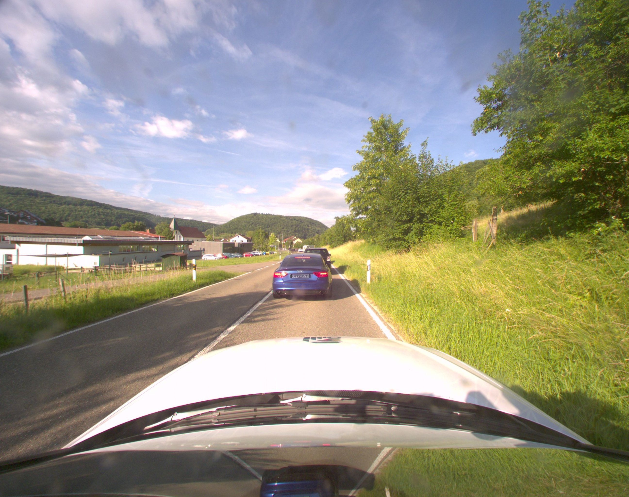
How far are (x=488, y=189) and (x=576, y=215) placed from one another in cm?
256

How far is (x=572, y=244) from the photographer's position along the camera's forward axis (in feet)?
19.4

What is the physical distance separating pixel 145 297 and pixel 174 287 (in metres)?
1.37

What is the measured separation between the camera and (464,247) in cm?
1044

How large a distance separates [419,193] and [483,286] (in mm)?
12068

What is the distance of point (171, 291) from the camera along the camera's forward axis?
8.11m

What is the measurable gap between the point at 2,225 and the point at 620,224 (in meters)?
86.2

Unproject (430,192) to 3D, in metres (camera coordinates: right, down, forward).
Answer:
(7.52, -3.67, 15.90)

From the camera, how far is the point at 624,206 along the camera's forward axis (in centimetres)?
543

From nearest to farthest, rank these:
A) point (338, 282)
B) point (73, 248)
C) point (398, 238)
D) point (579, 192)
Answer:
point (579, 192), point (338, 282), point (398, 238), point (73, 248)

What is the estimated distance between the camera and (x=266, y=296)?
299 inches

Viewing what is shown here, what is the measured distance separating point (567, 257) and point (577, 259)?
0.61 feet

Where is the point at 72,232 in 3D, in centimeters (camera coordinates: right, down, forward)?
(-6061, -349, 5790)

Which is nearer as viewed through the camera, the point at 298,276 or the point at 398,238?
the point at 298,276

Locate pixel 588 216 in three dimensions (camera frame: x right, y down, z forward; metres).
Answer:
(7.44, -0.85, 6.49)

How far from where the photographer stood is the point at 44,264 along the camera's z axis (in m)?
42.5

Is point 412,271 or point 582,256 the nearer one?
point 582,256

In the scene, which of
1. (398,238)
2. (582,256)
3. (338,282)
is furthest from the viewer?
(398,238)

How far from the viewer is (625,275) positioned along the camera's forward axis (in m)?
4.04

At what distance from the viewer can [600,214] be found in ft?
21.9

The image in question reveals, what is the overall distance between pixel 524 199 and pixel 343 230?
1919 inches

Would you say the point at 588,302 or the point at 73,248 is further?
the point at 73,248

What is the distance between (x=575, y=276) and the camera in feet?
15.8
